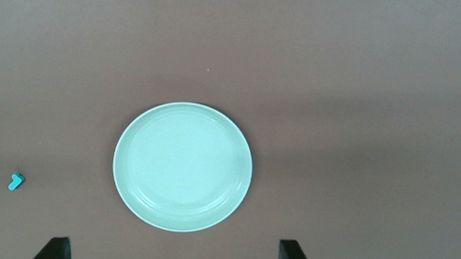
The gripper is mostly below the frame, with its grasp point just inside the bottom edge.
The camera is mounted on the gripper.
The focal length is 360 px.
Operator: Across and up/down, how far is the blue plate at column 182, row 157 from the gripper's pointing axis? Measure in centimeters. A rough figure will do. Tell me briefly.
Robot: Shift 1 centimeter to the left and 4 centimeters down.
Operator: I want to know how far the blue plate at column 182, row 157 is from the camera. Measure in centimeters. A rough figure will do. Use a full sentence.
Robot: In this image, the depth of the blue plate at column 182, row 157 is roughly 52 centimeters.
